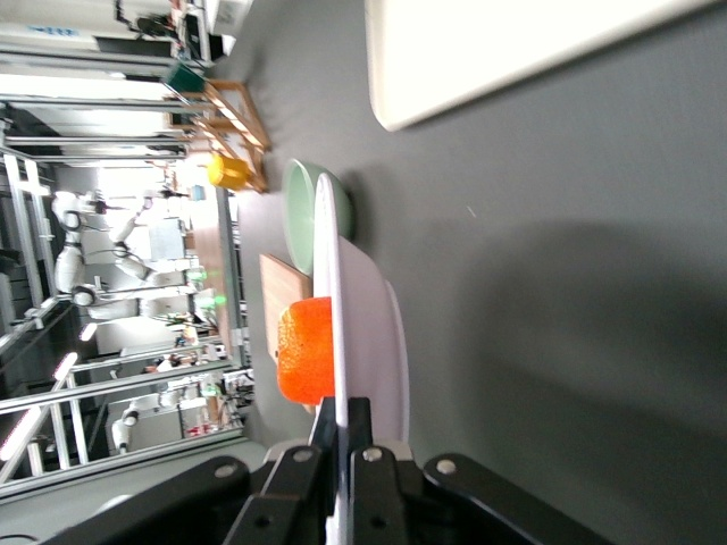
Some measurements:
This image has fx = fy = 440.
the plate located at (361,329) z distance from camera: 16.2 cm
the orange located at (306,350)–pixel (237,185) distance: 83.2 cm
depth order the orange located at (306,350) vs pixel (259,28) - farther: pixel (259,28)
